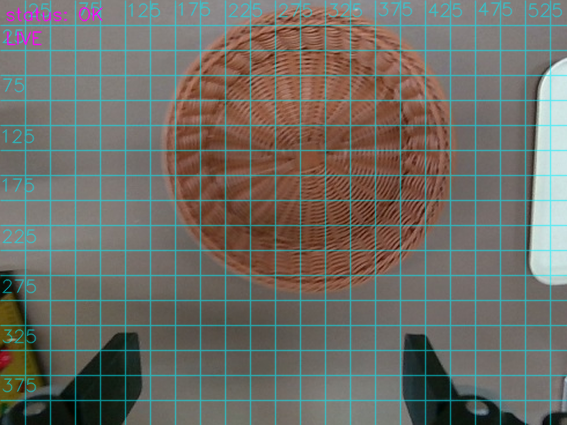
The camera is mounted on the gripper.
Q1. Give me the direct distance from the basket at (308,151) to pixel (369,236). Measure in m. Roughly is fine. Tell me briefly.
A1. Close to 0.12 metres.

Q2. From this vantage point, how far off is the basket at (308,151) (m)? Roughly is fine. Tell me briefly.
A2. It's roughly 0.49 metres from the lens.

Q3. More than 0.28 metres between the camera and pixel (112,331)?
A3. yes

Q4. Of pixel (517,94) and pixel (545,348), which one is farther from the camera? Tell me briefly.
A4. It's pixel (545,348).

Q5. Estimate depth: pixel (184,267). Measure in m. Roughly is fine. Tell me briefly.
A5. I'd say 0.56 metres.

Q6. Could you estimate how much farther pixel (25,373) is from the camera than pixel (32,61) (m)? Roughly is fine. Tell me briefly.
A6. Around 0.10 metres, I think.

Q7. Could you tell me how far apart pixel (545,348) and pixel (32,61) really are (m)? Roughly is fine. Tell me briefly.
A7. roughly 0.70 metres

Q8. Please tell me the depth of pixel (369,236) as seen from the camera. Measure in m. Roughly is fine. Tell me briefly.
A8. Somewhere near 0.51 metres.

